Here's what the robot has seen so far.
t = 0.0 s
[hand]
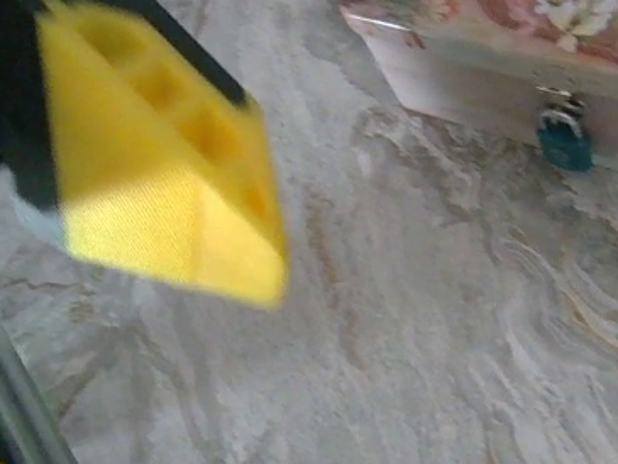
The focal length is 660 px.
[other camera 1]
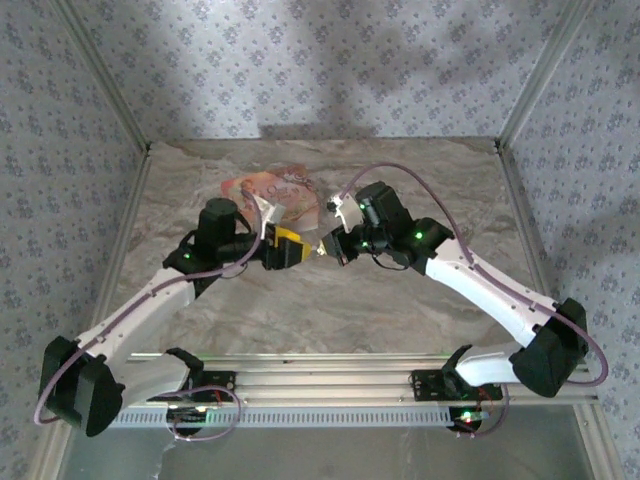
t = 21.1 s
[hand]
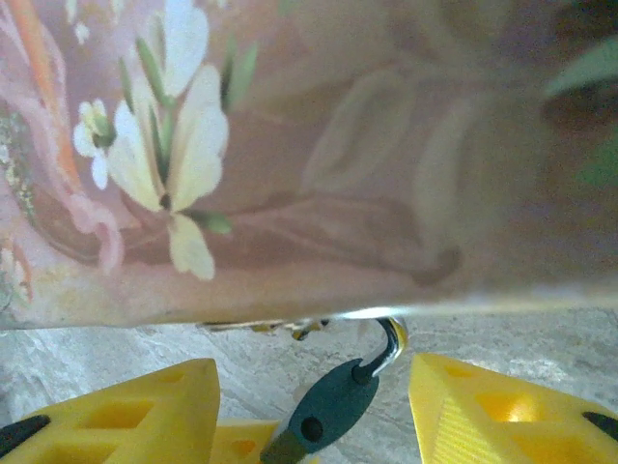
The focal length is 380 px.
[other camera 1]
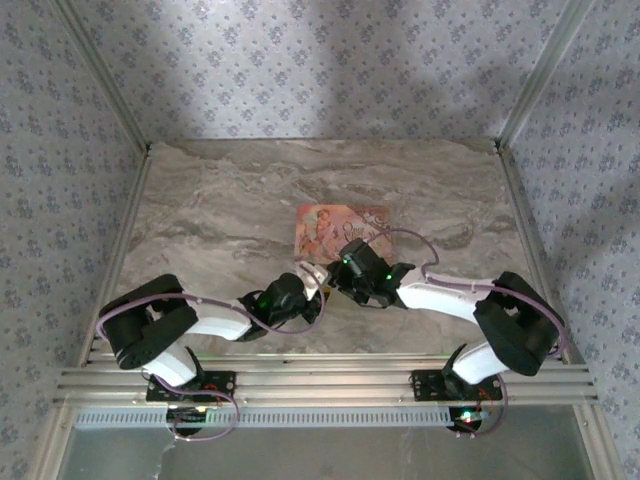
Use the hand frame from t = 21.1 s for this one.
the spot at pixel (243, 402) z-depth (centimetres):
18.6
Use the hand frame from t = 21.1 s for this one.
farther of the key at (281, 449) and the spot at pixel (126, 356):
spot at pixel (126, 356)
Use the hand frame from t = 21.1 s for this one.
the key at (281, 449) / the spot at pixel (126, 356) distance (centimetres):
19.8
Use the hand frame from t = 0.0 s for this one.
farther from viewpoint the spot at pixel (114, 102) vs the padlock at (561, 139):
padlock at (561, 139)
